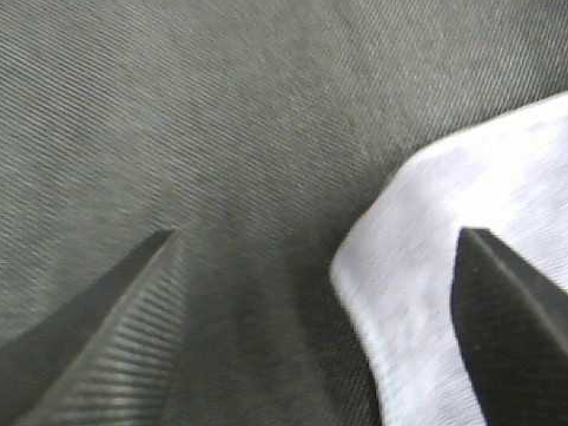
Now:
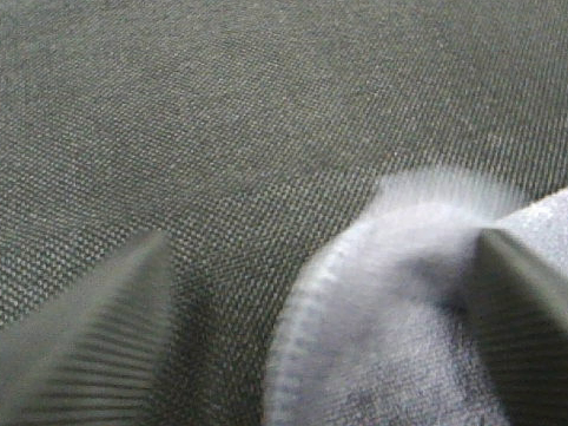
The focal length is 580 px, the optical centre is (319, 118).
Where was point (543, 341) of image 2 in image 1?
on the gripper
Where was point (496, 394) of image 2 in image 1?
on the gripper
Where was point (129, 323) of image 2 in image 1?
on the gripper
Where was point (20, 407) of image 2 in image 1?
on the gripper
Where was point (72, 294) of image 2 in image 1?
on the gripper
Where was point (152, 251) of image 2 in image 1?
on the gripper
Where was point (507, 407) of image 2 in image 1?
on the gripper
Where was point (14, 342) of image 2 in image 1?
on the gripper
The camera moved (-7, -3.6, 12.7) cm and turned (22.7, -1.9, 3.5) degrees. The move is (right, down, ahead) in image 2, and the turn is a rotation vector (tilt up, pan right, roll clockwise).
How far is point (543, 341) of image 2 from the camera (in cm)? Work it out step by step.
Same point in image 1: it moves with the camera, so can't triangulate
Estimated depth ≈ 8.7 cm
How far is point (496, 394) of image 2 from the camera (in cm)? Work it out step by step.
Same point in image 1: it moves with the camera, so can't triangulate
Estimated depth ≈ 10.6 cm
